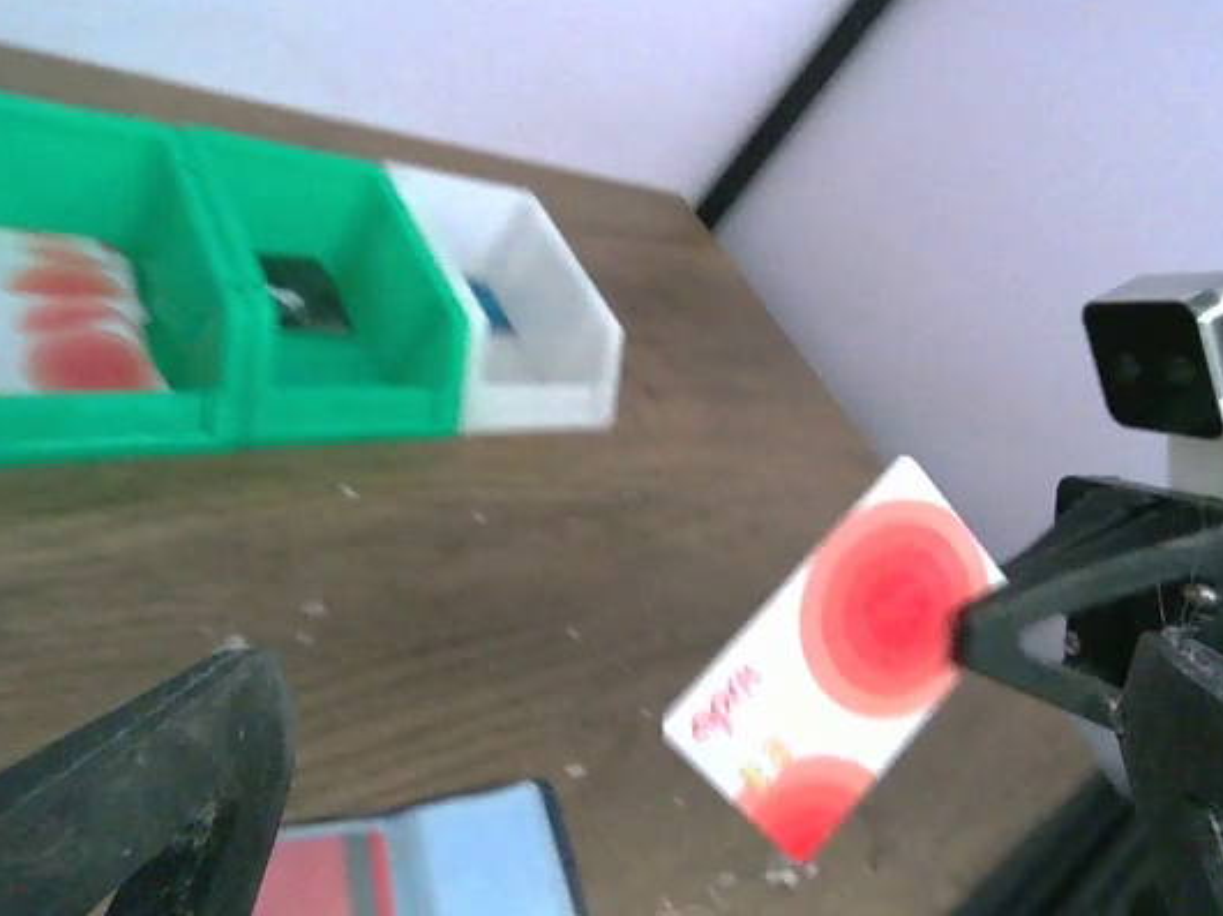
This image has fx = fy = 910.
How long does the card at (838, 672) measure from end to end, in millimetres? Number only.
84
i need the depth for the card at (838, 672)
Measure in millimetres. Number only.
210
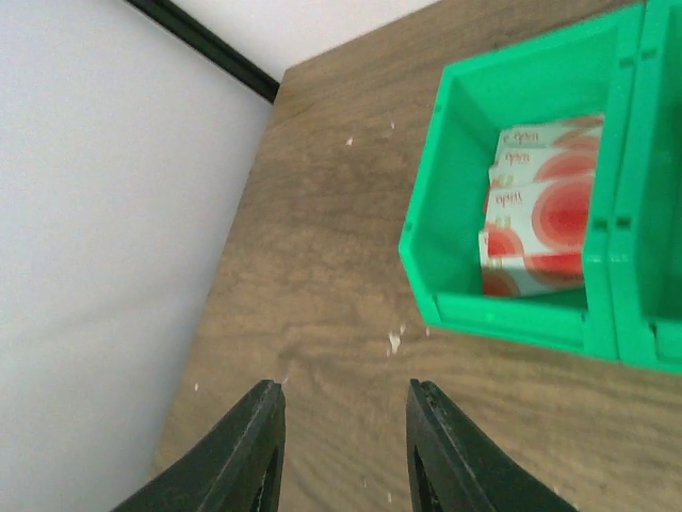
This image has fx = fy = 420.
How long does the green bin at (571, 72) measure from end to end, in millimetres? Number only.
185
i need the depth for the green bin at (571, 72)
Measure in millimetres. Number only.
257
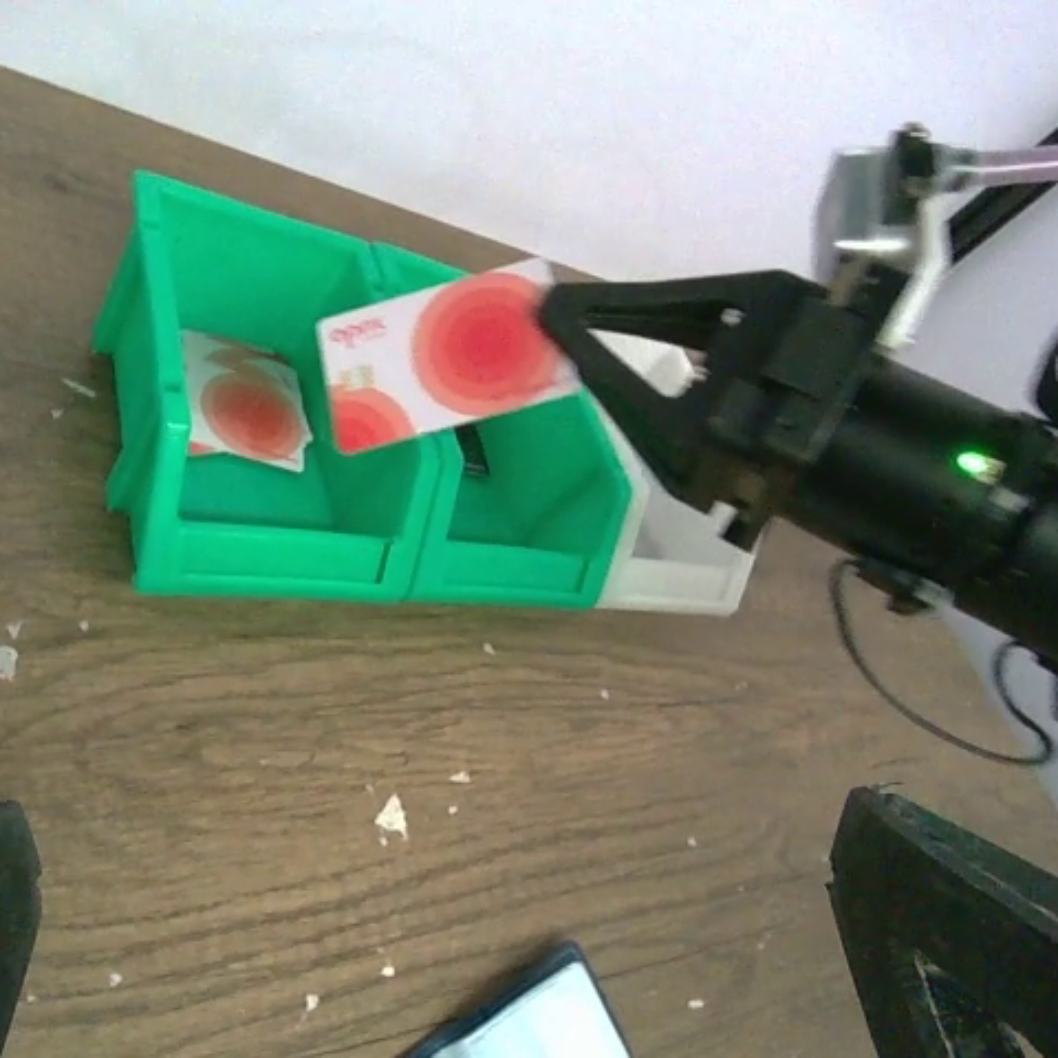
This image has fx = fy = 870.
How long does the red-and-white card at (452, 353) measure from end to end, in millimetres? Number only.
77
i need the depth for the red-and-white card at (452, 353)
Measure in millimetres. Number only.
302
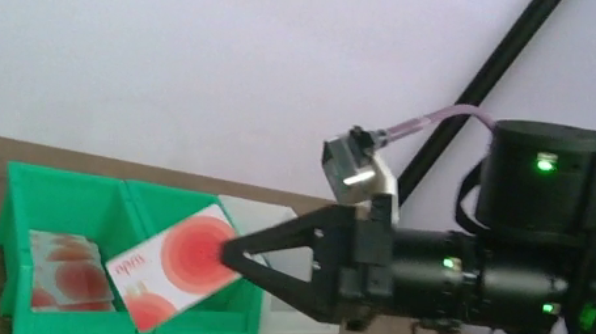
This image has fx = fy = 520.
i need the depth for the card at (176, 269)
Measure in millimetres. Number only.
330
